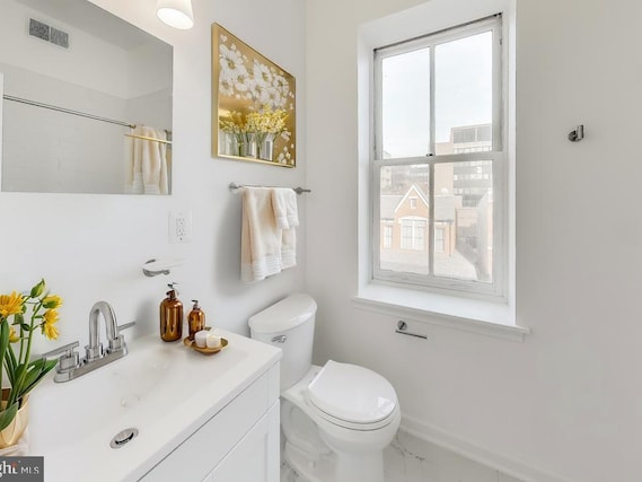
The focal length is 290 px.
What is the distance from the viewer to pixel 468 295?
1.58m

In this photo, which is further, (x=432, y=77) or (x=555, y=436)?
(x=432, y=77)

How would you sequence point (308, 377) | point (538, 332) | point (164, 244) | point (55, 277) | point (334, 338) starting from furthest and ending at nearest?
point (334, 338) > point (308, 377) > point (538, 332) > point (164, 244) > point (55, 277)

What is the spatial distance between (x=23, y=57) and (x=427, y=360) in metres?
1.81

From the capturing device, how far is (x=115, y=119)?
2.90 ft

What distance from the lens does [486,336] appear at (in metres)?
1.32

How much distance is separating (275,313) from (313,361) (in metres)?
0.62

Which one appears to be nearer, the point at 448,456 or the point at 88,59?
the point at 88,59

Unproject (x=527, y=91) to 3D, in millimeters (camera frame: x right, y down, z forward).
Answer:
(874, -629, 1200)

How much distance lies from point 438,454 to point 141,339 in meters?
1.47

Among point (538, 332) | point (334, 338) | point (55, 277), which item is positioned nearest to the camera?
point (55, 277)

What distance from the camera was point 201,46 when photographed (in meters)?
1.13

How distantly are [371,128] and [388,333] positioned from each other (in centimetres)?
123

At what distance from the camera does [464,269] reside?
1598 mm

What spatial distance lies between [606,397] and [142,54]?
6.82 ft

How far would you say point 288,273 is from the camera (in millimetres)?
1676

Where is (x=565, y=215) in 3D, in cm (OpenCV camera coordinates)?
(99, -10, 115)

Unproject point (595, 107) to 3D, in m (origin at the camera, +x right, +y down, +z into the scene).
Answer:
(1.05, -0.51, 1.08)

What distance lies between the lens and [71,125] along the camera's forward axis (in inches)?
31.4

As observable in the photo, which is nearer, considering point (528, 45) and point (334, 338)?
point (528, 45)

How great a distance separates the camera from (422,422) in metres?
1.50

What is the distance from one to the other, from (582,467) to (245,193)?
5.93 feet

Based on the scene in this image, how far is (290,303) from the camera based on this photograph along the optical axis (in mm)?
1538
